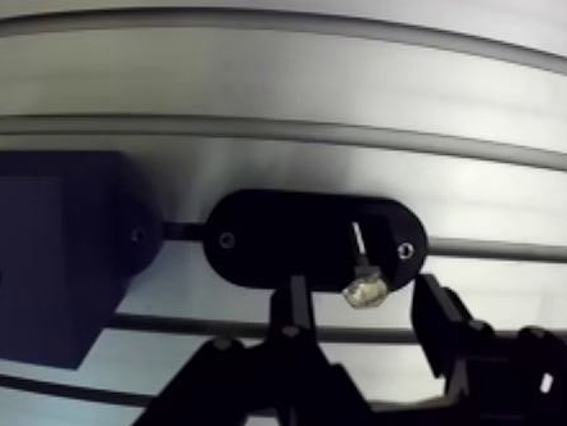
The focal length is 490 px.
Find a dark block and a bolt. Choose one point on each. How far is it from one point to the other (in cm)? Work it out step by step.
Dark block: pixel (31, 205), depth ≈ 15.4 cm
Bolt: pixel (362, 285), depth ≈ 18.3 cm
Offset across the image ≈ 11.9 cm
Depth offset = 18.3 - 15.4 = 2.9 cm
Straight-line distance = sqrt(offset across the image^2 + depth offset^2) = sqrt(11.9^2 + 2.9^2) = 12.2 cm
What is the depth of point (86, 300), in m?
0.184
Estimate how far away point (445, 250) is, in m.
0.239
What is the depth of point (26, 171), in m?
0.161
